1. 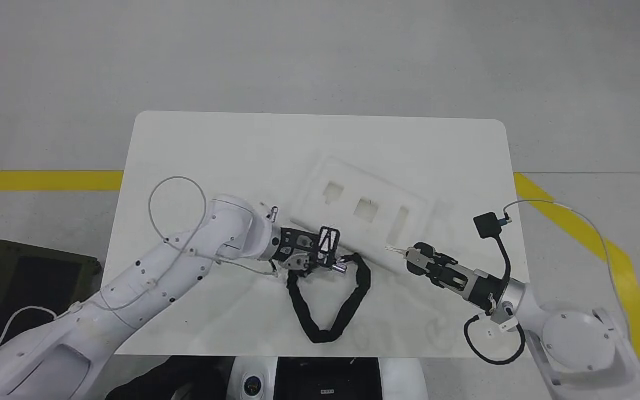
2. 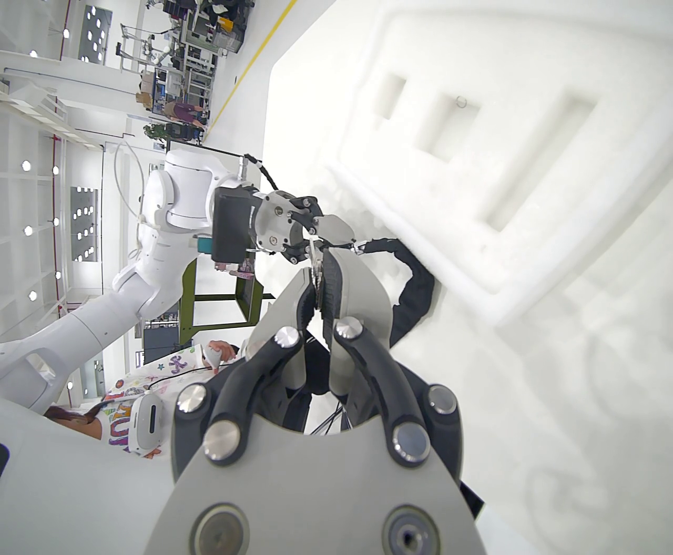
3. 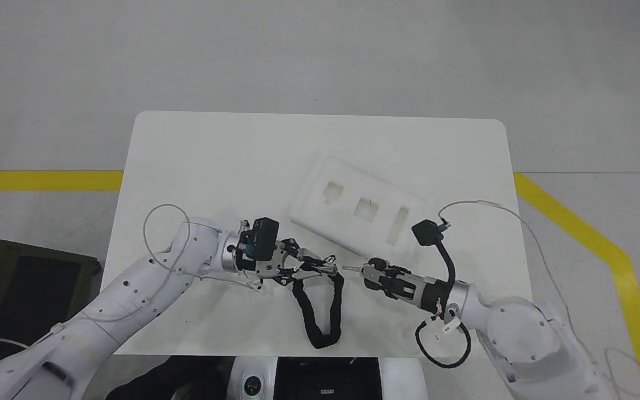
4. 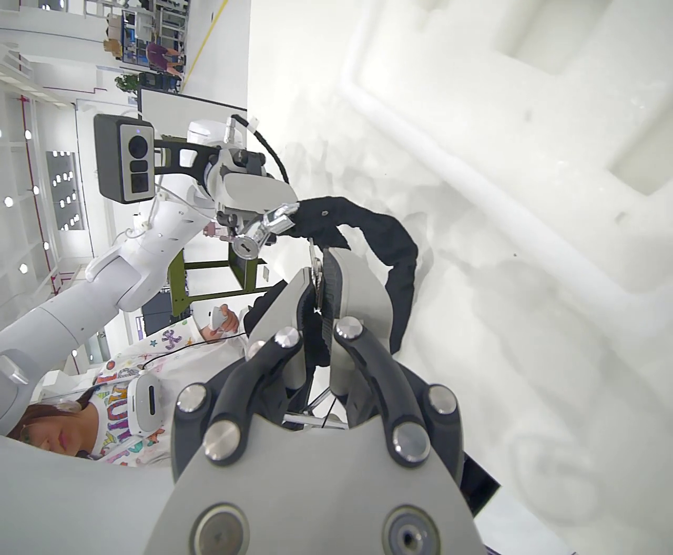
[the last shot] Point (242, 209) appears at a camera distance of 186mm.
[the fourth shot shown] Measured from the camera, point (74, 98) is 4531mm away.
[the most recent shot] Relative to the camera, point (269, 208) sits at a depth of 191mm.
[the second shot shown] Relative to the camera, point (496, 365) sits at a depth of 211mm.
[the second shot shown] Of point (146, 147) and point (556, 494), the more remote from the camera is point (146, 147).
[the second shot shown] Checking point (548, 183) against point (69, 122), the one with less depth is point (548, 183).
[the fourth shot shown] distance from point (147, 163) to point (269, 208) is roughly 120mm
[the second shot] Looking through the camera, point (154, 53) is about 4719mm away.
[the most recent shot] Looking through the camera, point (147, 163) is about 208mm away.
